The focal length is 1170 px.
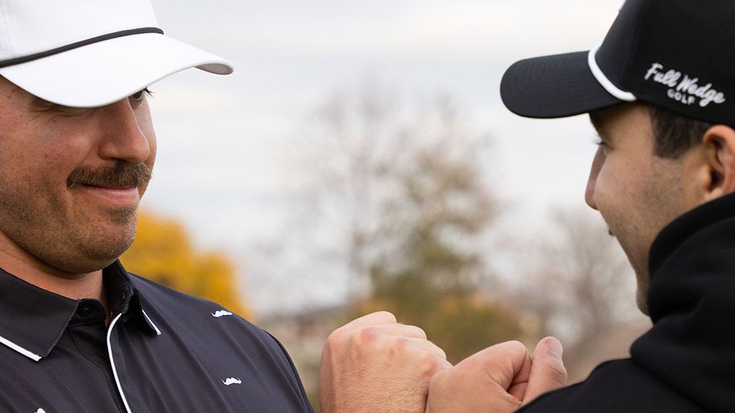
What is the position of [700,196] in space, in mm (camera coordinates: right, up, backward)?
(522, 16, -1828)

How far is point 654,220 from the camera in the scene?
1886 mm

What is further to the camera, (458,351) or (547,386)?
(458,351)

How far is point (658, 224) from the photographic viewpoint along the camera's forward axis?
74.1 inches

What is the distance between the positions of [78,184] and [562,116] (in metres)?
1.09

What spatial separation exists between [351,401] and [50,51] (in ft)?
3.12

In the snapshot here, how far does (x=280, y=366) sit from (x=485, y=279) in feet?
103

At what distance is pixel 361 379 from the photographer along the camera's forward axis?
2.40 meters

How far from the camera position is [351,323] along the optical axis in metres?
2.55

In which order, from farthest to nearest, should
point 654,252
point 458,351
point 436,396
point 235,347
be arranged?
point 458,351 → point 235,347 → point 436,396 → point 654,252

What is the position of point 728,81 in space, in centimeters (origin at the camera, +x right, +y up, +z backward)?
(55, 19, -178)

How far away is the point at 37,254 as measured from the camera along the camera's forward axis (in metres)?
2.52

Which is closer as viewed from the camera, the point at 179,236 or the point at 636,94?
the point at 636,94

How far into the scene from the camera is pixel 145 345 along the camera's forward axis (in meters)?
2.64

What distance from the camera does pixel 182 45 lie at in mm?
2612

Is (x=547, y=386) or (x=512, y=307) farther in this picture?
(x=512, y=307)

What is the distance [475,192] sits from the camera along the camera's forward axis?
35.9 metres

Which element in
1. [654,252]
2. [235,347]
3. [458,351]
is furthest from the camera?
[458,351]

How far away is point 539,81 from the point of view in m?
2.14

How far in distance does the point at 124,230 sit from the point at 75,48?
0.41 metres

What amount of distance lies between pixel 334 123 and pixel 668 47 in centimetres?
3706

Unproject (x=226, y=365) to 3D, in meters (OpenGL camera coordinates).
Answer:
(-0.34, -0.38, -2.78)

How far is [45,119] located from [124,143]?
0.60 ft
